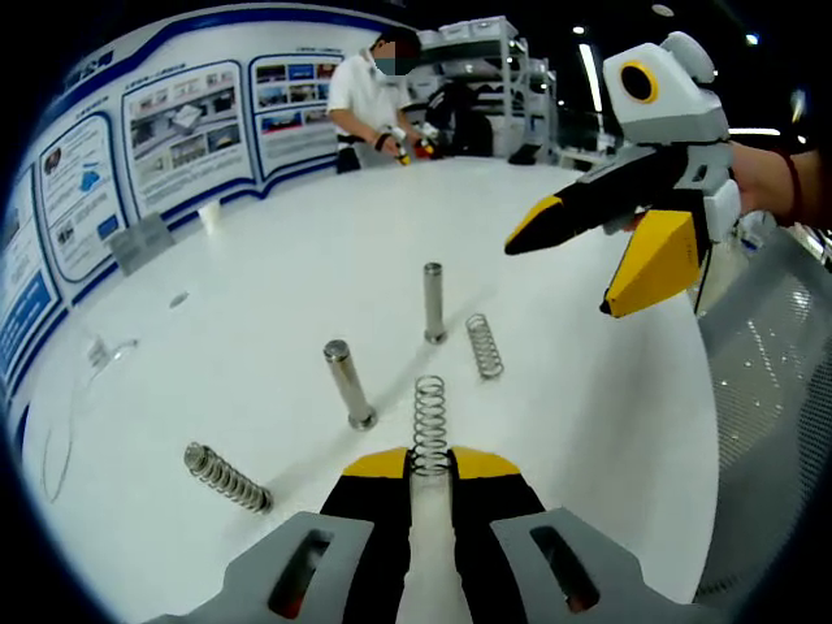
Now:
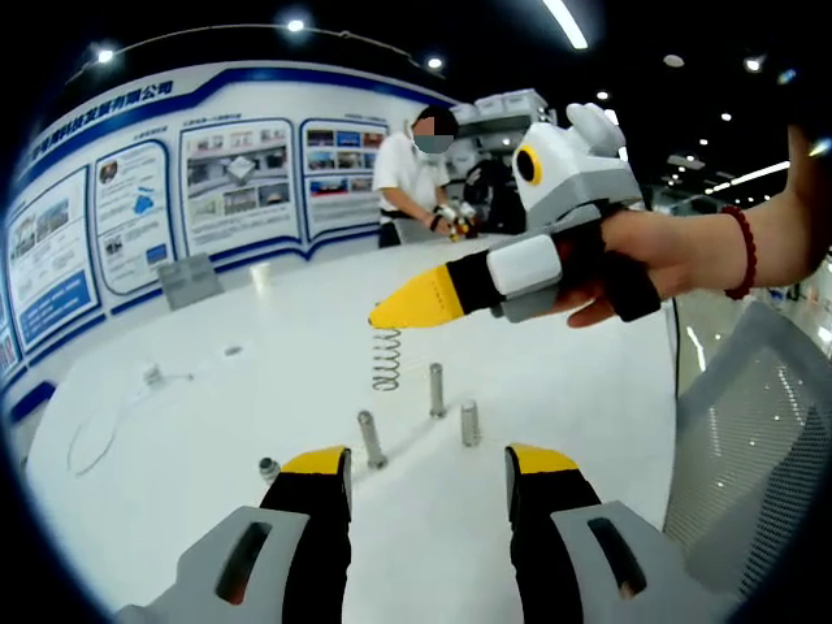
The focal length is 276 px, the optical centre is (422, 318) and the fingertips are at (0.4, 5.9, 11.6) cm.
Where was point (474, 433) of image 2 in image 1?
[492, 359]
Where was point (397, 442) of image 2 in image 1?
[385, 384]
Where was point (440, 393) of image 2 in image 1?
[438, 305]
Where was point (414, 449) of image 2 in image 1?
[409, 391]
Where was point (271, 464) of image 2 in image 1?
[197, 452]
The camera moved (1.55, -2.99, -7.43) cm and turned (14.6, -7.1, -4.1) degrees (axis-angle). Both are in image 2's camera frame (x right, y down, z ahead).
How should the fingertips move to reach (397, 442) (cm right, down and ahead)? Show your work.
In image 1: (385, 384)
Lens distortion: too large to triangulate
Depth: about 23.4 cm
Right of the camera: about -2.4 cm
Down from the camera: about 11.3 cm
From the fingertips = (right, down, depth) - fingertips = (-2.4, 11.3, 23.4) - (0.4, 5.9, 11.6) = (-2.8, 5.4, 11.8) cm
Between the fingers? no
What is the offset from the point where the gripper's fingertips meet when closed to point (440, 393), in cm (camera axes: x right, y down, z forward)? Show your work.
In image 1: (438, 305)
Lens distortion: small
Corrected for the turn = (438, 305) rotated by (-14.6, 7.1, 4.1) degrees = (472, 379)
Parallax in x = 472 - 440 = 32 px
Pixels from centre = 472 - 422 = 50 px
Depth = (focal length * move right - pixels from centre * move ahead) / parallax = (276 * 1.55 - 50 * (-7.43)) / 32 = (427.8 - (-371.5)) / 32 = 799.3 / 32 = 25.0 cm
Right of the camera = (x - centre x) * depth / focal length = (440 - 422) * 25.0 / 276 = 1.6 cm
Down from the camera = (y - centre y) * depth / focal length = (393 - 318) * 25.0 / 276 = 6.8 cm
From the fingertips = (right, down, depth) - fingertips = (1.6, 6.8, 25.0) - (0.4, 5.9, 11.6) = (1.2, 0.9, 13.4) cm
Between the fingers? no
